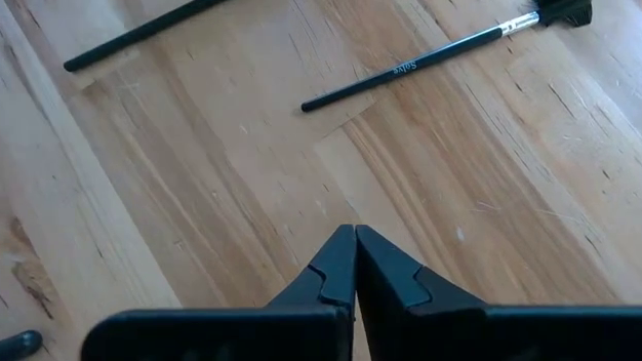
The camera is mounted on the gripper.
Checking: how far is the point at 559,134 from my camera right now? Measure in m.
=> Approximately 0.156 metres
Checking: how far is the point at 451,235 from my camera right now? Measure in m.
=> Approximately 0.150 metres
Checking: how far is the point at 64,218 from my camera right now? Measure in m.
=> Approximately 0.156 metres
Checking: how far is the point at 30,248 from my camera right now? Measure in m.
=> Approximately 0.154 metres
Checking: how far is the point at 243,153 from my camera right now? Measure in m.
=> Approximately 0.159 metres
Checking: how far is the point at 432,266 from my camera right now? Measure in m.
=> Approximately 0.149 metres
